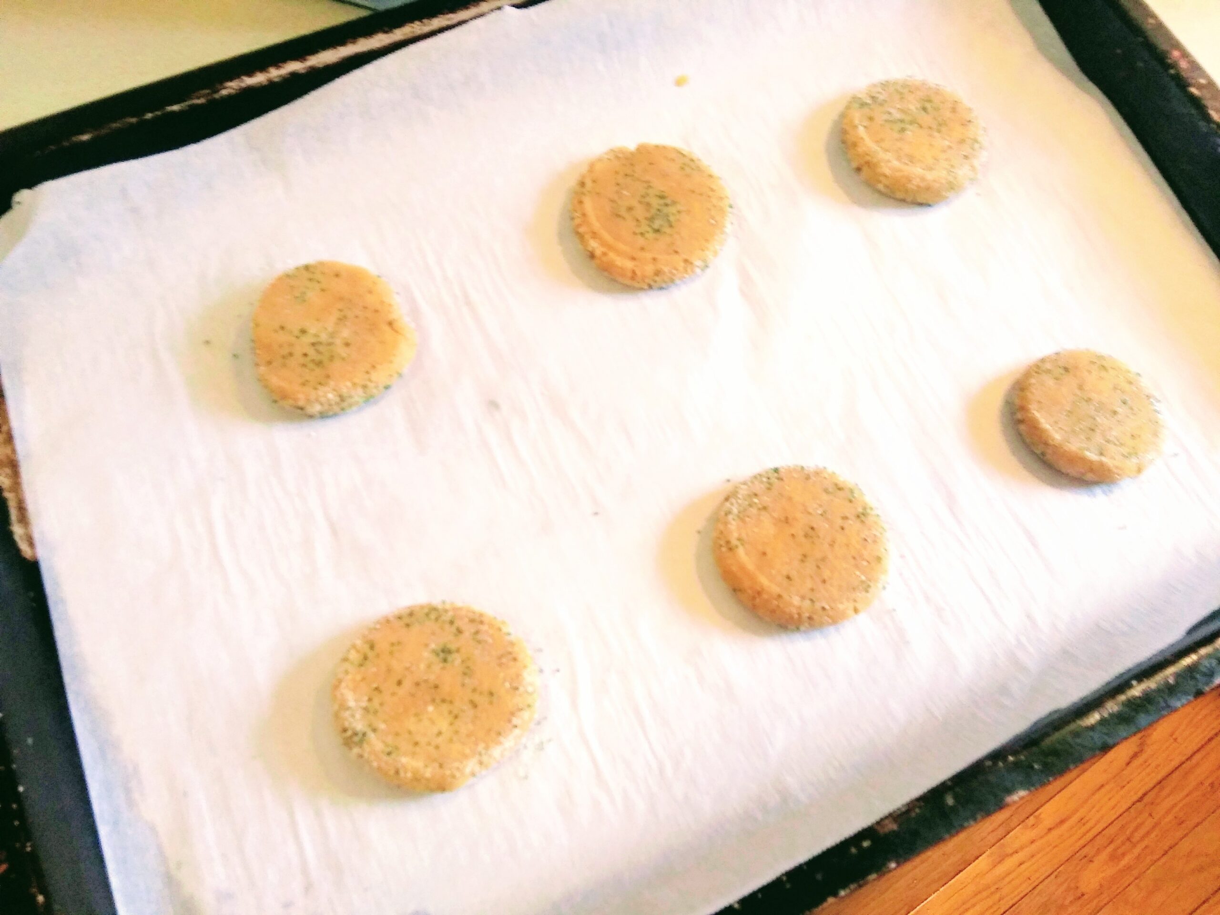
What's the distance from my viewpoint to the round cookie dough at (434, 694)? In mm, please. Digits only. 372
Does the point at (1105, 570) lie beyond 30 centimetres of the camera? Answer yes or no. Yes
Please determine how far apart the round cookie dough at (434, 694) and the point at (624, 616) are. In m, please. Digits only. 0.066
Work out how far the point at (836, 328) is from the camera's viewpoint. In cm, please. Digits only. 45.0
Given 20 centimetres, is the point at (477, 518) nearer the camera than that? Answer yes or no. No
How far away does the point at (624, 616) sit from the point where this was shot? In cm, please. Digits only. 39.2
